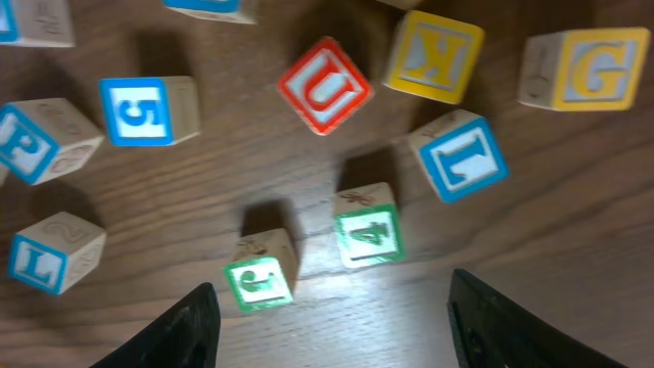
Operator: Would the jaws have to travel up or down in the wrist-cam image to be aimed directly at the block near [582, 62]?
Robot: Up.
Operator: Tell me the sideways distance I'd have to cover to line up with the blue-framed cube near [455, 143]. Measure in metres. Roughly is fine.
Robot: 0.06 metres right.
Operator: How far are the fingers' ends from the yellow cube near [439, 41] in metres? Roughly is fine.
Robot: 0.11 metres.
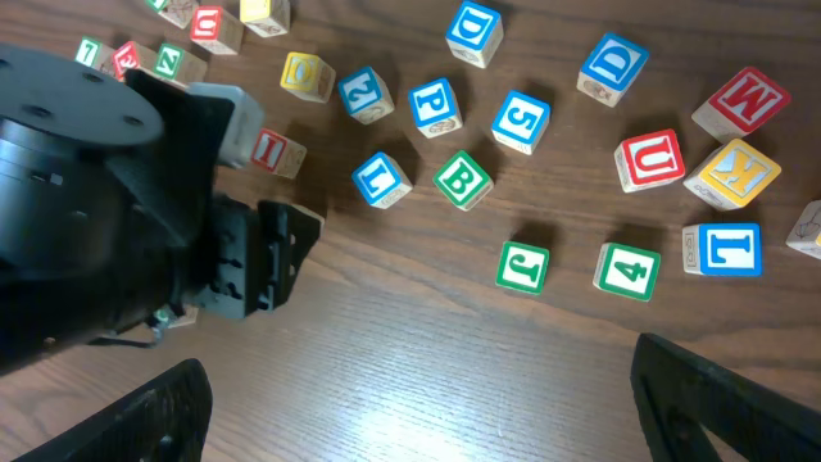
Operator: Would the jaws have to travel up or down in the wrist-cam image to be aimed directly at the blue-framed cube near [522, 119]?
Robot: Up.
Operator: Tell me the sideways distance I'd have to cover to line up with the green-framed cube near [526, 258]. Measure in metres. Roughly is fine.
Robot: 0.08 metres right.
Operator: How far are the fingers' ends from the yellow block near [739, 172] in metres? Roughly is fine.
Robot: 0.25 metres.
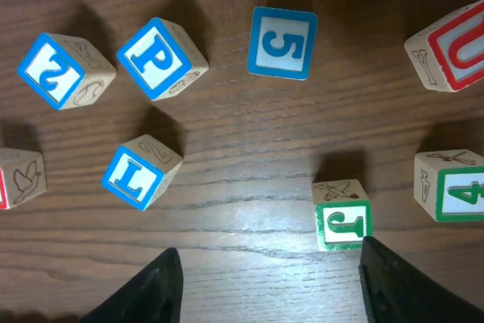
Operator: Would the jaws have to travel up or down in the wrist-cam image to be aimed directly at the blue-framed cube near [51, 72]?
Robot: Up.
Operator: Tell me the sideways distance I'd have to cover to line up with the block near [284, 28]. Measure in metres. Roughly is fine.
Robot: 0.01 metres right.
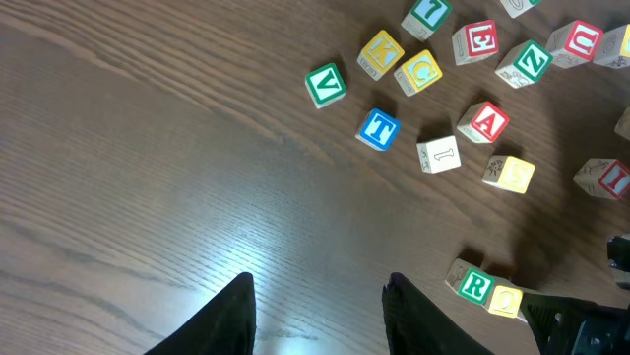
Operator: Would the jaws have to travel up or down in the wrist-cam image to be aimed directly at the yellow block near [506, 296]?
Robot: Down.
Operator: Tell me the sideways distance I'd have to cover to line up with the blue-framed cube near [377, 133]. Measure in metres. Roughly is fine.
Robot: 0.06 metres right.
